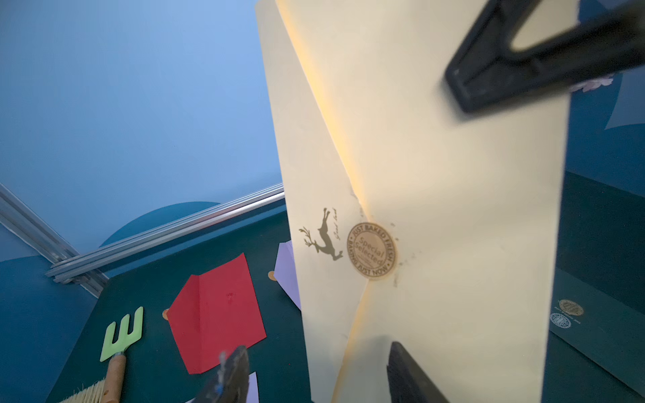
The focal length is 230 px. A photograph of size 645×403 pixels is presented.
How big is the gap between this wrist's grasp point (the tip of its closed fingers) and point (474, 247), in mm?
72

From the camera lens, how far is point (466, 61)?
0.07 metres

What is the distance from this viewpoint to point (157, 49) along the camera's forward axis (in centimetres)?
39.7

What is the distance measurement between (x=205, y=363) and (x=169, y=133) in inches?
16.36

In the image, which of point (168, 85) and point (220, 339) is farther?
point (168, 85)

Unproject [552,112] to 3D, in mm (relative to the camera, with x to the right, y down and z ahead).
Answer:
(66, -28, 63)

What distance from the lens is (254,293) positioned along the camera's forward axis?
0.43 metres

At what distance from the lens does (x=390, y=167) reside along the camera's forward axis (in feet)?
0.32

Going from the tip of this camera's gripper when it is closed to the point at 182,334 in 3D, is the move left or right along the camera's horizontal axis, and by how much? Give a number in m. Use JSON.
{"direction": "left", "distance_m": 0.229}

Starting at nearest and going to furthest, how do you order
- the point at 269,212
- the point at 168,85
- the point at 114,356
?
the point at 114,356, the point at 168,85, the point at 269,212

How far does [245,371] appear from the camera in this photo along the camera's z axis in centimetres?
8.7

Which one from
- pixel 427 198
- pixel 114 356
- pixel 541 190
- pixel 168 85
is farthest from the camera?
pixel 168 85

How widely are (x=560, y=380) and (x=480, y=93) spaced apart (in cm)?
37.1

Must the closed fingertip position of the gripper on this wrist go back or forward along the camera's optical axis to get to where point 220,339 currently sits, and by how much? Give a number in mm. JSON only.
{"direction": "forward", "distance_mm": 284}

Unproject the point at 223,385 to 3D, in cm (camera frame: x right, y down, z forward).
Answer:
(-3.0, 4.9, 7.2)

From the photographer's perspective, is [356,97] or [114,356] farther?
[114,356]

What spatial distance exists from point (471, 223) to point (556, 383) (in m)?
0.33

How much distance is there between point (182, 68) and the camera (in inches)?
16.58

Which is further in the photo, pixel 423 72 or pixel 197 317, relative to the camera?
pixel 197 317

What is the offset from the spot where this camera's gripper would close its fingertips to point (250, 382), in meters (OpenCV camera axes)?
(-0.096, 0.167, 0.227)

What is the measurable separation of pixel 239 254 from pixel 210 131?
0.26m

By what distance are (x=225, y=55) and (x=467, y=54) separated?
493 mm

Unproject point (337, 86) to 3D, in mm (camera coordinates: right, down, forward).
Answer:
(9, -57, 102)

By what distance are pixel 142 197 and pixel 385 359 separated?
61.2cm

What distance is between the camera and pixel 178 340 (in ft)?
1.22

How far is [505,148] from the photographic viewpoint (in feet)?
0.23

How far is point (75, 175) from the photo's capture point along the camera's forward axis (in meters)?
0.45
